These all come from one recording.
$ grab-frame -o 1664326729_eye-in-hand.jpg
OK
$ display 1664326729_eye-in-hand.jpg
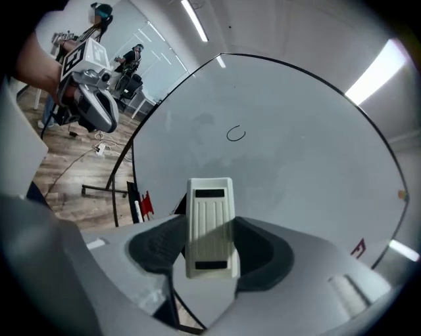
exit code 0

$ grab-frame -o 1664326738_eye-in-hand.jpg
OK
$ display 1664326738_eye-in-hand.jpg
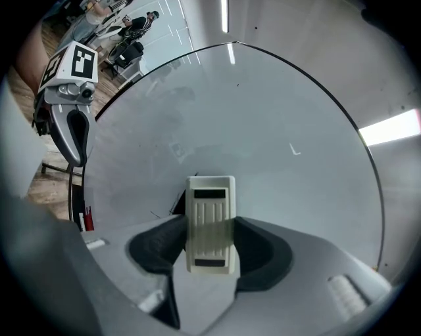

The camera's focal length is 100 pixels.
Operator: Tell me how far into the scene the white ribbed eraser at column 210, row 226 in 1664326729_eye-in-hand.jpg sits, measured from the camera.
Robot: Approximately 9.2 cm.
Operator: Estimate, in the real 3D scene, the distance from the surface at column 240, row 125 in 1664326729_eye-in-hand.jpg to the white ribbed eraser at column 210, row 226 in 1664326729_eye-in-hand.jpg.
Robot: Approximately 29.3 cm.
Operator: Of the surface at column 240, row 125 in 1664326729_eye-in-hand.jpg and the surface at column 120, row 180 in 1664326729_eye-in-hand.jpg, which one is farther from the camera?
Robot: The surface at column 120, row 180 in 1664326729_eye-in-hand.jpg.
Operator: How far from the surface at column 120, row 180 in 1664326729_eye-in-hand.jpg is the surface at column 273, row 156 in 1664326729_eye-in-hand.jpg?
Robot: Approximately 193.5 cm.
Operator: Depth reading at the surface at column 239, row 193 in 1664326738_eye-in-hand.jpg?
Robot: Approximately 14.0 cm.
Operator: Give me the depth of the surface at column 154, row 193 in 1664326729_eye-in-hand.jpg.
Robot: Approximately 38.1 cm.
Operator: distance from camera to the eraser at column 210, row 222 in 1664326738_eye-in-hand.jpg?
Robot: Approximately 9.3 cm.
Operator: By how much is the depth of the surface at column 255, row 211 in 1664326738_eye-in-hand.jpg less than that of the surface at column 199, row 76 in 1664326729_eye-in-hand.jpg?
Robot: 36.1 cm.
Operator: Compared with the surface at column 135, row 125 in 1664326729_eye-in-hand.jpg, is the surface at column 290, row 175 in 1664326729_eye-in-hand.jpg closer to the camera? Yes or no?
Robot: Yes.
